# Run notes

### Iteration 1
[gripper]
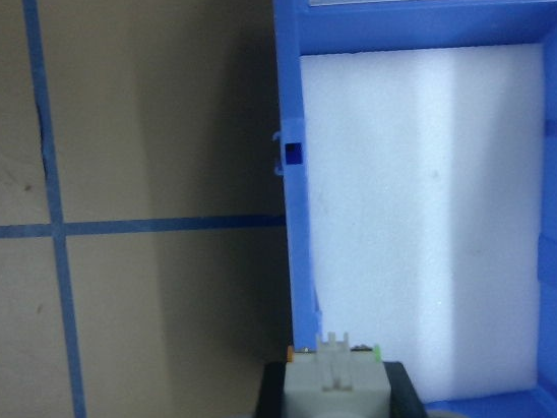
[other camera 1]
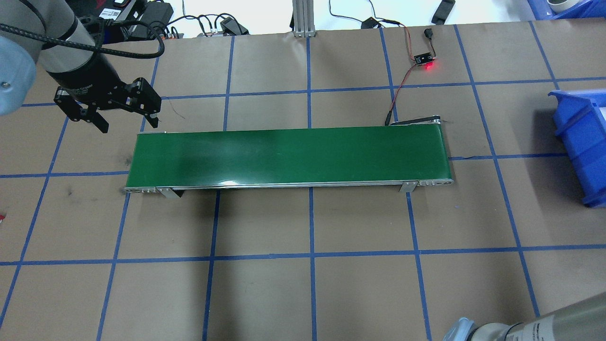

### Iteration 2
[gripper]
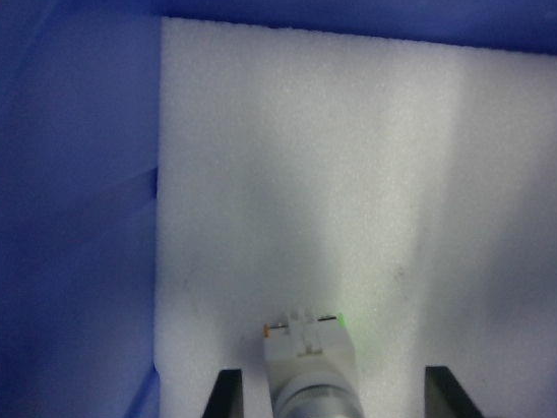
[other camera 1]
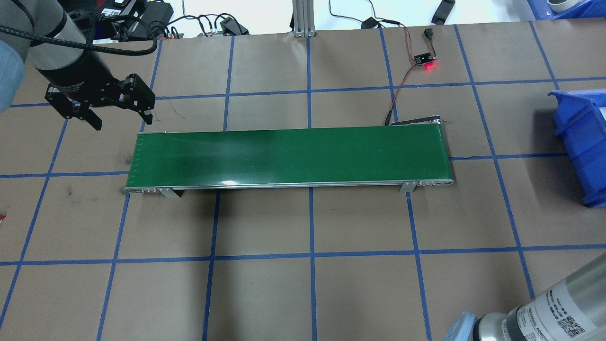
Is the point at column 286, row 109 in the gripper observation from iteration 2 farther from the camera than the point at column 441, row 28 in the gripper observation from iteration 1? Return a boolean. False
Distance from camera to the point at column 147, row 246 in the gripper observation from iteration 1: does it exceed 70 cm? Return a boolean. False
